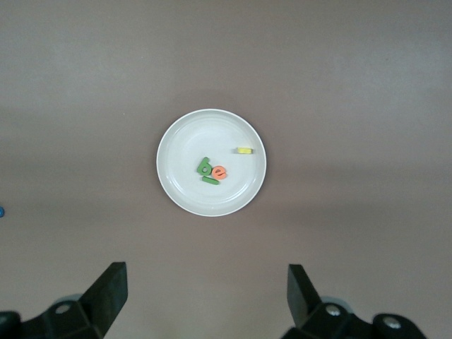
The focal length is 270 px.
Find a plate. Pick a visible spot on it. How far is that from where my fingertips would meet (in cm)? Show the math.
Where the fingertips would meet: pixel (209, 270), depth ≈ 16.4 cm
Plate: pixel (210, 133), depth ≈ 49.8 cm
Ahead = object depth - fingertip depth = 49.8 - 16.4 = 33.4 cm
Right of the fingertips ≈ -2.0 cm
Down from the fingertips ≈ -12.7 cm
Straight-line distance = √(ahead² + right² + down²) = √(33.4² + (-2.0)² + (-12.7)²) = 35.8 cm
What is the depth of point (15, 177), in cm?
52.1
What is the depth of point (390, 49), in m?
0.474
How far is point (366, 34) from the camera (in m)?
0.468
